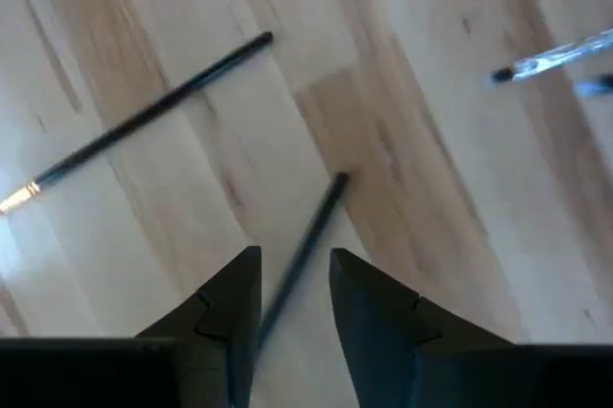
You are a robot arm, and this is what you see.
The alignment correction needed for the thin black paintbrush at (x=51, y=176) in the gripper's own frame is 11.3 cm left and 0.9 cm up.
In the pointing direction, the distance still to close between the jaws and the thin black paintbrush at (x=51, y=176) is 7.4 cm.
